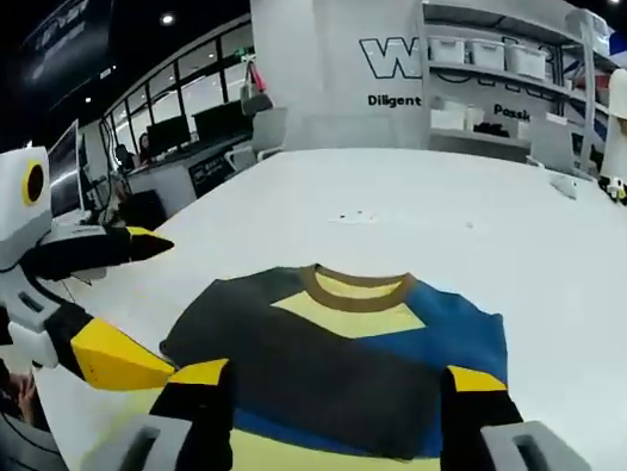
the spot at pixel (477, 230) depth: 358mm
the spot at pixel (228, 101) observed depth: 3161mm
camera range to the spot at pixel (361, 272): 317mm
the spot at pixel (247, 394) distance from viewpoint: 188mm
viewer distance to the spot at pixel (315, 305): 275mm
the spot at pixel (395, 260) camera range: 327mm
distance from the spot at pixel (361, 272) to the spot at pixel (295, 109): 2456mm
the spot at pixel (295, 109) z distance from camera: 2354mm
